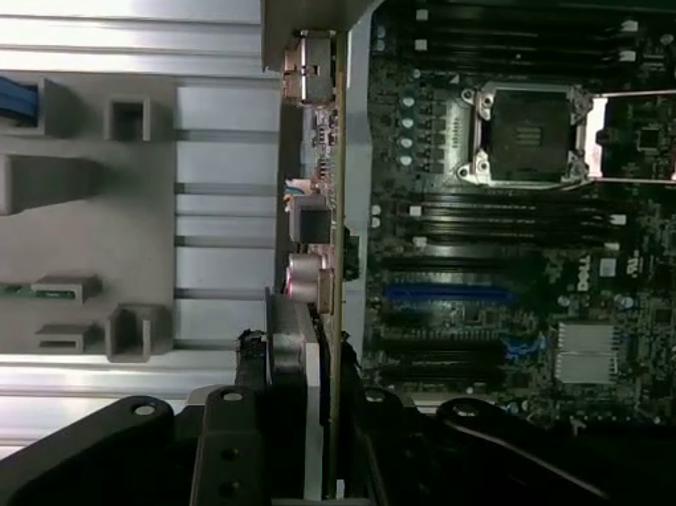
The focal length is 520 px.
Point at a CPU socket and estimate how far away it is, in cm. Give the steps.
Pixel: (526, 123)
Edge pixels: (473, 132), (582, 138)
Size in the image = √((582 - 473)² + (138 - 132)²) = 109 px
True size ≈ 8.0 cm
Depth = focal length × true size / size in the image = 520 × 8.0 / 109 = 38.2 cm
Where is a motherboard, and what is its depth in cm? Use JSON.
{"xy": [532, 236], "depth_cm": 37.9}
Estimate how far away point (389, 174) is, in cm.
37.4
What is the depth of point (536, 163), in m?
0.375
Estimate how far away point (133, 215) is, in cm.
38.5
